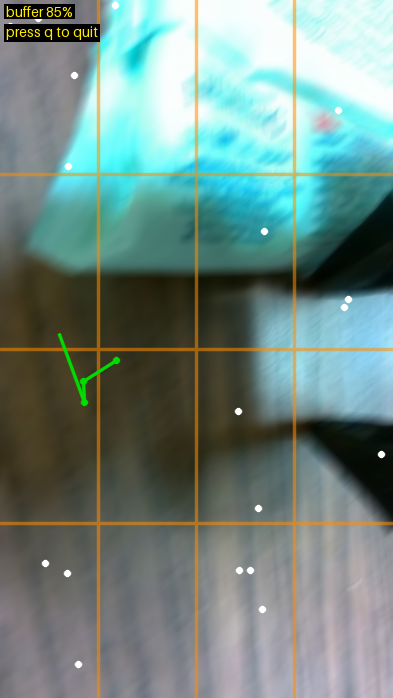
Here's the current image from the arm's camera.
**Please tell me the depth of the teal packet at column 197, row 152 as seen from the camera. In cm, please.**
Approx. 7.0 centimeters

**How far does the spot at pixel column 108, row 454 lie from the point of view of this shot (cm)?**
Approx. 7.3 centimeters

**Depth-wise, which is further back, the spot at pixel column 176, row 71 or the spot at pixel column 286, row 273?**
The spot at pixel column 286, row 273

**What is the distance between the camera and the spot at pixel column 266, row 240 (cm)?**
Approx. 7.9 centimeters

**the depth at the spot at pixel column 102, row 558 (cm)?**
Approx. 7.2 centimeters

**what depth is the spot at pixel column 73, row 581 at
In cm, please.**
Approx. 7.0 centimeters

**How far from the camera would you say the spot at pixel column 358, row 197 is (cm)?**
Approx. 8.9 centimeters

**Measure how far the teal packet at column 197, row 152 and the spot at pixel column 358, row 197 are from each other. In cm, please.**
Approx. 4.5 centimeters

